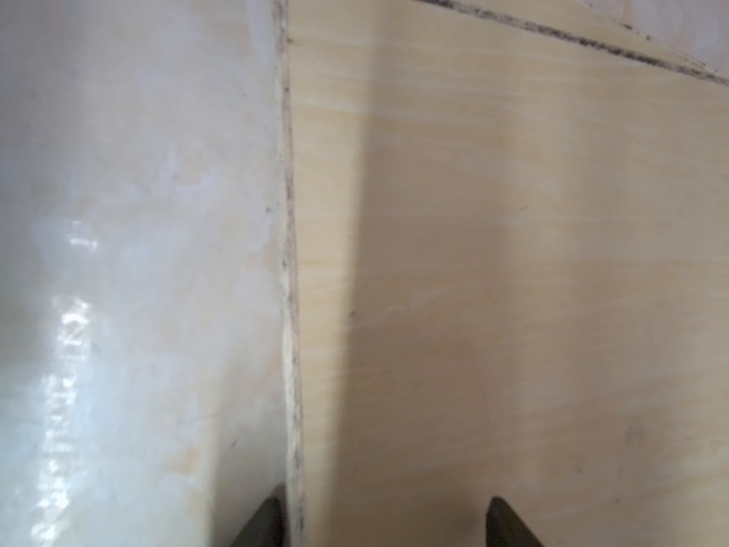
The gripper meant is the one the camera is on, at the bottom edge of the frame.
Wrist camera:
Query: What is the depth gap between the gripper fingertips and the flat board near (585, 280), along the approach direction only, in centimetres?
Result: 6.2 cm
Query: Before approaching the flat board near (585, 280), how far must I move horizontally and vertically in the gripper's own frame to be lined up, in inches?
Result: 2.9 in right; 1.6 in up
